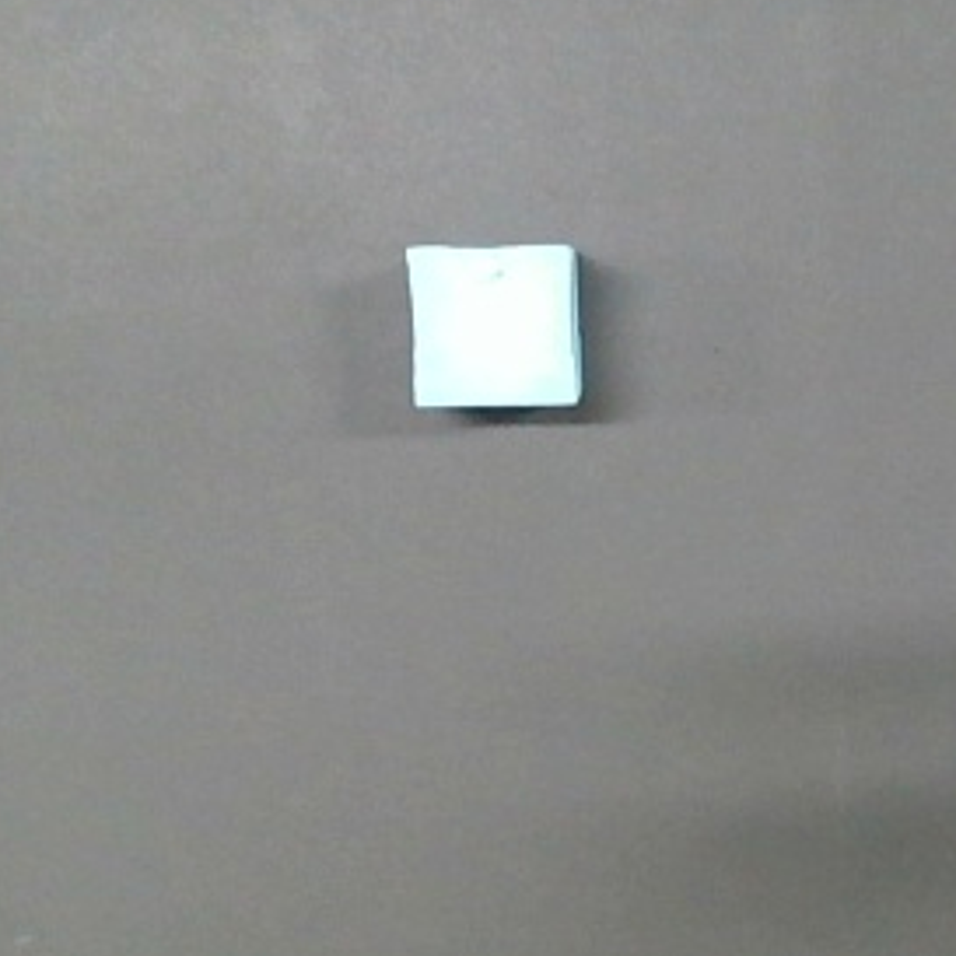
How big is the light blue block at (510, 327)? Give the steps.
Physical size ≈ 6.2 cm
Edges: (414, 327), (576, 327)
Apparent size = 576 - 414 = 162 px
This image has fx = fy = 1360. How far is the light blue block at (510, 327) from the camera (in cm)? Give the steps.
Depth = focal length · physical size / apparent size = 1360 · 6.2 / 162 = 52.0 cm
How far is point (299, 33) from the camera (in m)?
0.53
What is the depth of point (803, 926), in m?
0.62
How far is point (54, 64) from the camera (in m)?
0.53
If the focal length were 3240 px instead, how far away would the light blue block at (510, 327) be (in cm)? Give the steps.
Depth = focal length · physical size / apparent size = 3240 · 6.2 / 162 = 124.0 cm
